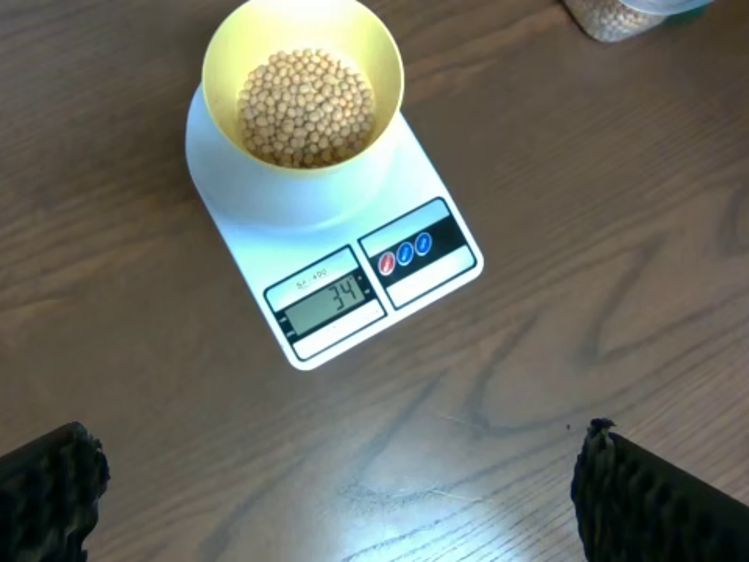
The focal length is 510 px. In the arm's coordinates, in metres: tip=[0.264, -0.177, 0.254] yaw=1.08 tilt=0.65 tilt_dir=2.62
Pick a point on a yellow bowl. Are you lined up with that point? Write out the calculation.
Yellow bowl: pixel (272, 25)
Spot straight below the gripper: (331, 401)
Gap right in the image ≈ -0.042 m
Gap up in the image ≈ 0.236 m
Image right, in the arm's axes = (cos(yaw), sin(yaw)) = (cos(1.08), sin(1.08)) = (0.471, 0.882)
Image up, in the arm's axes = (-sin(yaw), cos(yaw)) = (-0.882, 0.471)
Move = gap right · image right + gap up · image up = -0.042 · (0.471, 0.882) + 0.236 · (-0.882, 0.471) = (-0.228, 0.074) m
Goal = tip + move = (0.264, -0.177) + (-0.228, 0.074) = (0.036, -0.103) m
Distance to move = √((-0.228)² + 0.074²) = 0.240 m
Lined up (within 0.02 m)? 0.240 ≥ 0.02, so no
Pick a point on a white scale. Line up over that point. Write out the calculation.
White scale: pixel (345, 275)
Spot straight below the gripper: (331, 401)
Gap right in the image ≈ 0.008 m
Gap up in the image ≈ 0.085 m
Image right, in the arm's axes = (cos(yaw), sin(yaw)) = (cos(1.08), sin(1.08)) = (0.471, 0.882)
Image up, in the arm's axes = (-sin(yaw), cos(yaw)) = (-0.882, 0.471)
Move = gap right · image right + gap up · image up = 0.008 · (0.471, 0.882) + 0.085 · (-0.882, 0.471) = (-0.071, 0.047) m
Goal = tip + move = (0.264, -0.177) + (-0.071, 0.047) = (0.193, -0.130) m
Distance to move = √((-0.071)² + 0.047²) = 0.085 m
Already lined up (within 0.02 m)? 0.085 ≥ 0.02, so no
